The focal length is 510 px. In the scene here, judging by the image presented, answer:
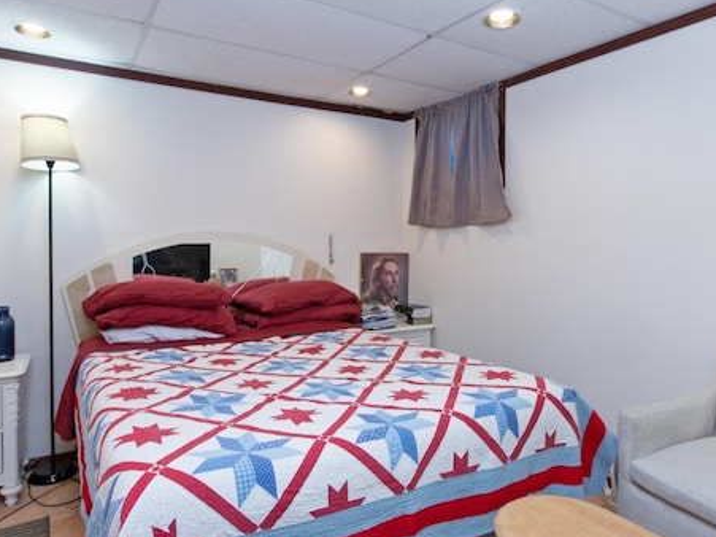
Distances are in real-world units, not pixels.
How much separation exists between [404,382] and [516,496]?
0.57 meters

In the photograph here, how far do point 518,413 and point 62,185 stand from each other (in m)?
2.72

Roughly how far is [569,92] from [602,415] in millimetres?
1821

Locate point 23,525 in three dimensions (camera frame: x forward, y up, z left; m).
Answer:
(2.27, -1.16, 1.52)

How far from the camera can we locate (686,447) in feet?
6.82

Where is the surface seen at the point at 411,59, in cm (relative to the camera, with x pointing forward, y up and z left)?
(291, 121, -31)

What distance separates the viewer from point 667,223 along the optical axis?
2499 mm

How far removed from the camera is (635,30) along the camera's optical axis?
256cm

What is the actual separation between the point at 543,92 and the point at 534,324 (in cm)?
141

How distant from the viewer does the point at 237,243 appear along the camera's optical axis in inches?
135

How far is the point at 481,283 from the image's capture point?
352cm

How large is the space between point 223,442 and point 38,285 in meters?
2.05

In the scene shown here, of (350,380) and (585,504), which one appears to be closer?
(585,504)

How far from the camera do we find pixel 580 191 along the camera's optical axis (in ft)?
9.49

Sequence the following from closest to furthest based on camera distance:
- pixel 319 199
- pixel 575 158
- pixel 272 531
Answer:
pixel 272 531
pixel 575 158
pixel 319 199

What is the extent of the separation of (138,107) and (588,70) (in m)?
2.66

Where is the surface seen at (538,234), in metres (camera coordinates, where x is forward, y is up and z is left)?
(3.12, 0.21, -1.11)

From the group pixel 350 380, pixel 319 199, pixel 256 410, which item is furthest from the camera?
pixel 319 199

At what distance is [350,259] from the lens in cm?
398

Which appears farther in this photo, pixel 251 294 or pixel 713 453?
pixel 251 294

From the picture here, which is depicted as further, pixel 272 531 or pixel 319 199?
pixel 319 199

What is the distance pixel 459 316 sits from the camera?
3706 millimetres

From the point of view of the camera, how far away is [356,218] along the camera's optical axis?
4002mm
